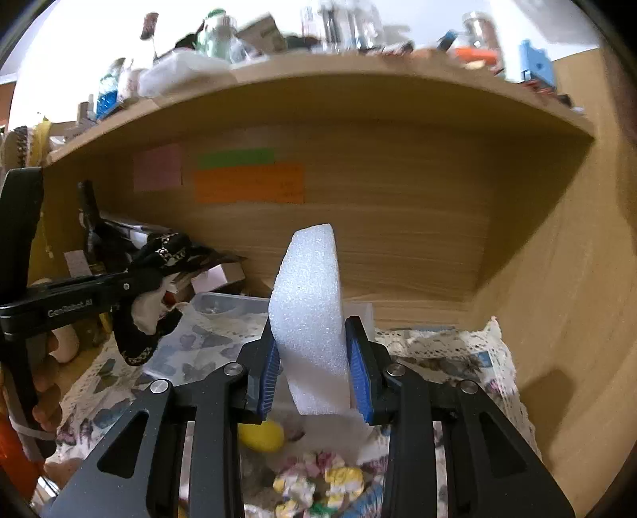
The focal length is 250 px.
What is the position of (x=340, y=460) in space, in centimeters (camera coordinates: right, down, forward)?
(2.7, 19.1, 18.4)

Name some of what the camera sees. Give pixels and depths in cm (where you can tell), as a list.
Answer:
- wooden side wall [557,279]
- clear plastic box [223,307]
- white foam block [309,319]: 10.3 cm

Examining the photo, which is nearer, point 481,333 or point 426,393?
point 426,393

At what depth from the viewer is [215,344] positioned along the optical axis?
1.150 feet

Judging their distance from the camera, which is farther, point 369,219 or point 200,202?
point 200,202

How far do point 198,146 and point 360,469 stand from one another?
0.525 meters

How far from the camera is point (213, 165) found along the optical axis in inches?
14.99

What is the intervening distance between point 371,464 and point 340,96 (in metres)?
0.363

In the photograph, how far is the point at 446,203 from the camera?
1.109ft

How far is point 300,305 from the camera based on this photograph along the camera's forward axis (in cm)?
10.3

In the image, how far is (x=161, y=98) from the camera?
142 millimetres

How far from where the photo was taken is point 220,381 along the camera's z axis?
0.227 ft

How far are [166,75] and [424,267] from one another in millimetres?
429

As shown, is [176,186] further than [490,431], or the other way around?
[176,186]

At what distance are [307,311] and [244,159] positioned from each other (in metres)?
0.345

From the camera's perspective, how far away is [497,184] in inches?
11.59

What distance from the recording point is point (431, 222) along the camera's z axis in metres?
0.356

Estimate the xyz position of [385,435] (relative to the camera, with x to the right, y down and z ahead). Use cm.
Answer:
(8.2, 19.3, 21.9)
